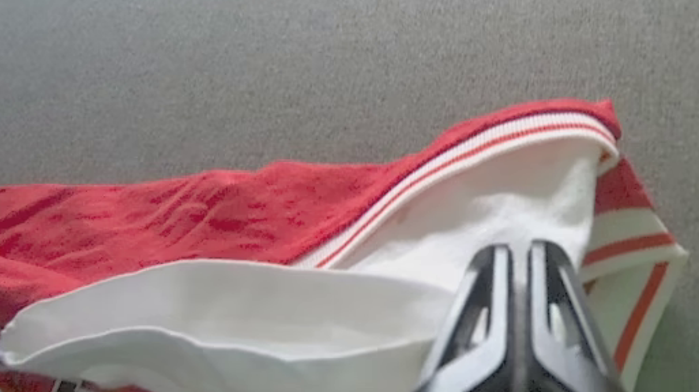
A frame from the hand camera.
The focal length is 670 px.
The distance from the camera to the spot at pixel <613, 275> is 17.0 centimeters.
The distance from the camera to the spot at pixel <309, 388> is 15.1 centimeters.
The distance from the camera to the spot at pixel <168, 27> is 35.9 centimeters.
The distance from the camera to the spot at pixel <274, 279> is 16.3 centimeters.
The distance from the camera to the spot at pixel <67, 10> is 42.5 centimeters.
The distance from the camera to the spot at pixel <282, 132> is 27.7 centimeters.
